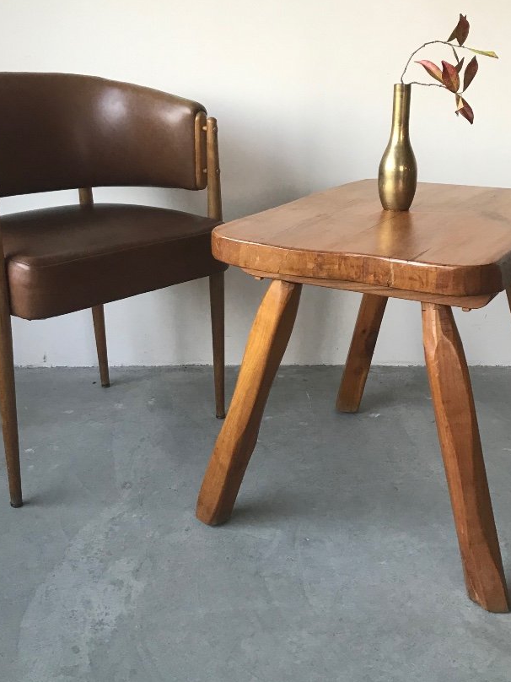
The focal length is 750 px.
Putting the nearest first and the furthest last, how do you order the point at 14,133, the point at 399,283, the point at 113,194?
the point at 399,283 < the point at 14,133 < the point at 113,194

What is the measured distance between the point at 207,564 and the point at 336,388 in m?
0.76

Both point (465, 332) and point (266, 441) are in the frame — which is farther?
point (465, 332)

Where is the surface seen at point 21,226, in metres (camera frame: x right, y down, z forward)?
(-0.47, -0.23, 1.48)

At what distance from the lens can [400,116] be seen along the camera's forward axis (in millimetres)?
1246

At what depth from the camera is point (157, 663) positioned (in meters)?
1.01

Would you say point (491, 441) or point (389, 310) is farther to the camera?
point (389, 310)

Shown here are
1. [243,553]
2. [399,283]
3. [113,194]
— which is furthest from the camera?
[113,194]

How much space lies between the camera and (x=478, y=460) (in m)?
1.08

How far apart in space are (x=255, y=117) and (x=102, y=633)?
1252mm

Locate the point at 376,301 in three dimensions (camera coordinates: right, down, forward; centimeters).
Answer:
(26, -9, 163)

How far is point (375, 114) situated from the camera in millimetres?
1823

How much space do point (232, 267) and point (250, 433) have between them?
80 cm

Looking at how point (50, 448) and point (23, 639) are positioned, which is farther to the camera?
point (50, 448)

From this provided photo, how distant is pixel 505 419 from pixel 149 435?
0.79 meters

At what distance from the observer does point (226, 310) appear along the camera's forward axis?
6.54 feet

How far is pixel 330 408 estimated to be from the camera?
176 cm

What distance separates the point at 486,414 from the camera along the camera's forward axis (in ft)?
5.63

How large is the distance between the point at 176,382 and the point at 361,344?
504 mm

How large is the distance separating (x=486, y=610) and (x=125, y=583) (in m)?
0.54

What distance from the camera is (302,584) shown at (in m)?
1.16

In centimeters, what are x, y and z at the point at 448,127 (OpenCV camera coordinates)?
(48, -53, 182)

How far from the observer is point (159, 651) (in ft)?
3.38
